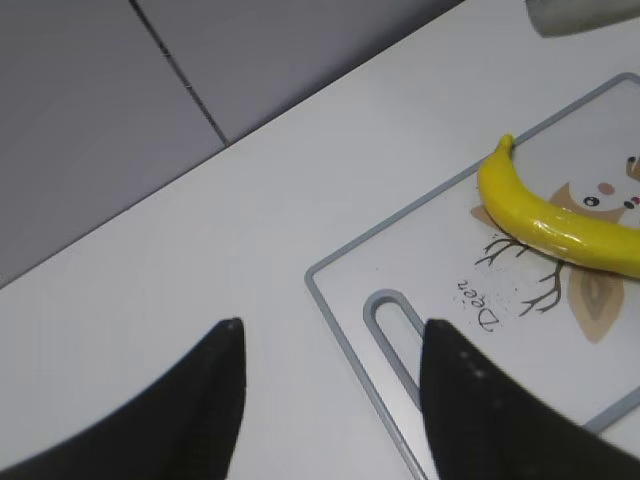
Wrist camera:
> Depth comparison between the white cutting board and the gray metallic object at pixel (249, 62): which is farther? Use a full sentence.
In terms of distance to the camera, between the white cutting board and the gray metallic object at pixel (249, 62) the larger belongs to the gray metallic object.
